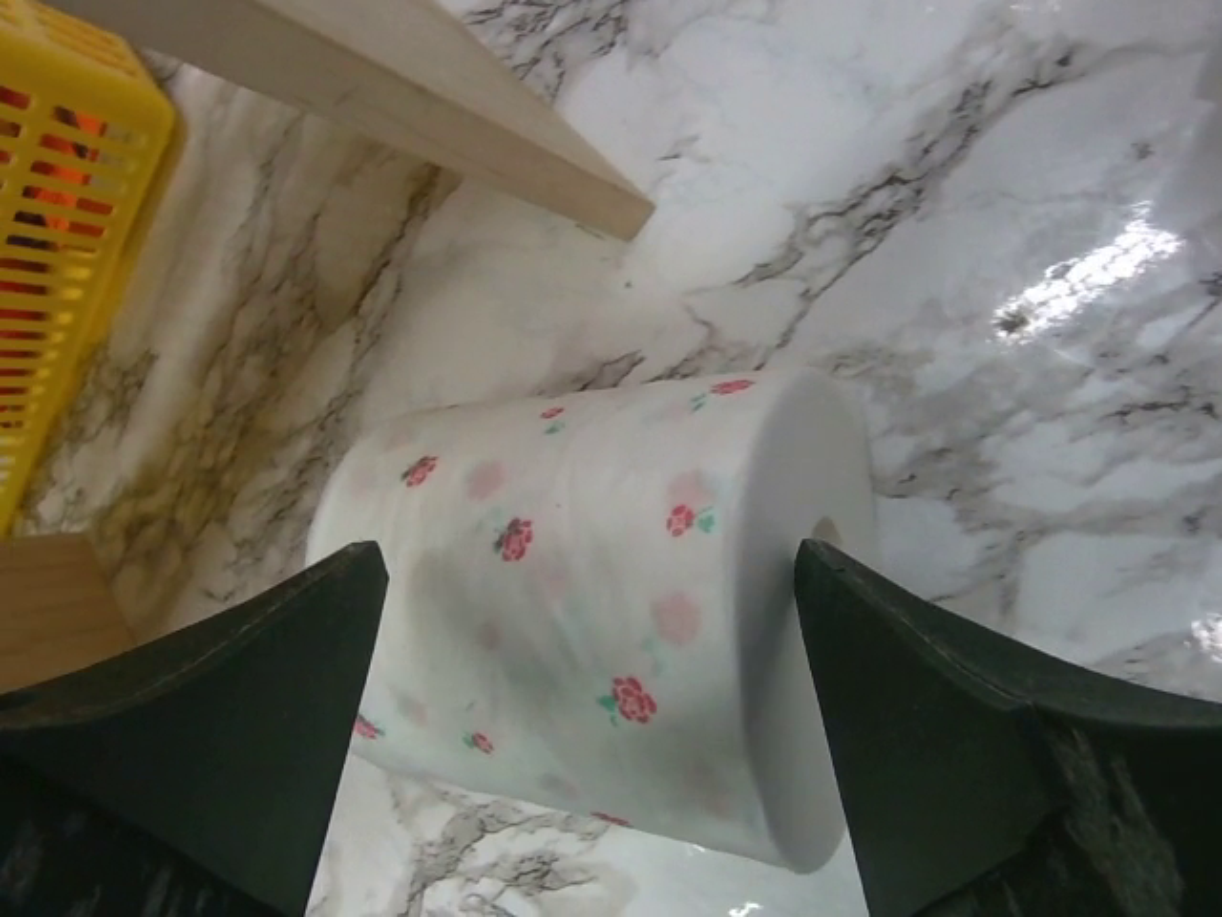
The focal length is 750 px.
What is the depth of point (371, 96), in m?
0.15
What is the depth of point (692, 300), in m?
0.24
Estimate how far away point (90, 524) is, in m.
0.46
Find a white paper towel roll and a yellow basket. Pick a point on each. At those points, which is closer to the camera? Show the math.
White paper towel roll: at (587, 650), depth ≈ 14.0 cm
Yellow basket: at (86, 123), depth ≈ 36.2 cm
Depths: 14.0 < 36.2
Answer: white paper towel roll
